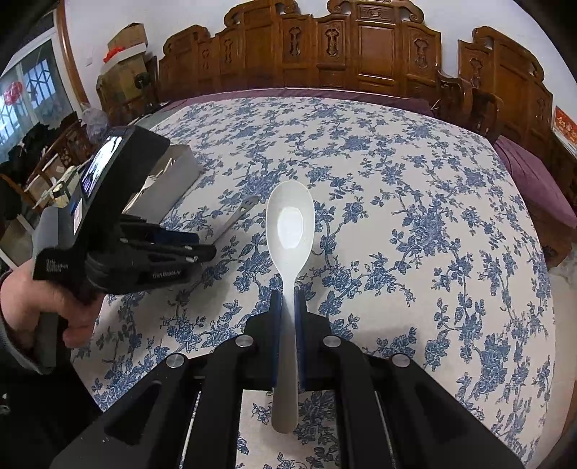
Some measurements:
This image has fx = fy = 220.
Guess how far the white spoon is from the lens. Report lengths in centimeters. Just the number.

14.5

